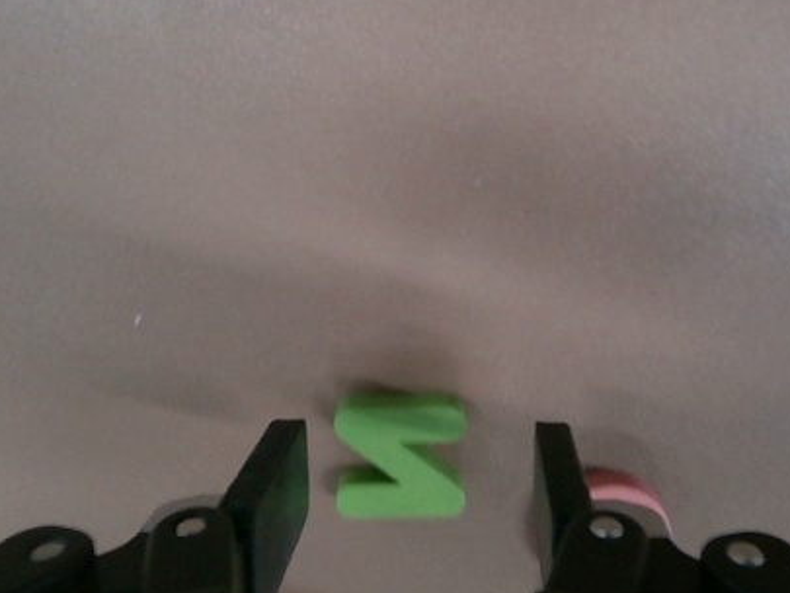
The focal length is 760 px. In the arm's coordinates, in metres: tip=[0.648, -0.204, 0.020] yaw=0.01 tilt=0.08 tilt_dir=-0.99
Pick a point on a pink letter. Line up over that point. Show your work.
Pink letter: pixel (625, 490)
Going straight down, the gripper lands at: (418, 445)
Gap right in the picture ≈ 0.052 m
Gap up in the picture ≈ -0.015 m
Picture right, in the arm's axes = (cos(yaw), sin(yaw)) = (cos(0.01), sin(0.01)) = (1.000, 0.010)
Picture up, in the arm's axes = (-sin(yaw), cos(yaw)) = (-0.010, 1.000)
Move = gap right × picture right + gap up × picture up = 0.052 × (1.000, 0.010) + (-0.015) × (-0.010, 1.000) = (0.052, -0.014) m
Target = tip + move = (0.648, -0.204) + (0.052, -0.014) = (0.700, -0.218) m
Distance to move = √(0.052² + (-0.014)²) = 0.054 m
Lined up before moving (within 0.02 m)? 0.054 ≥ 0.02, so no
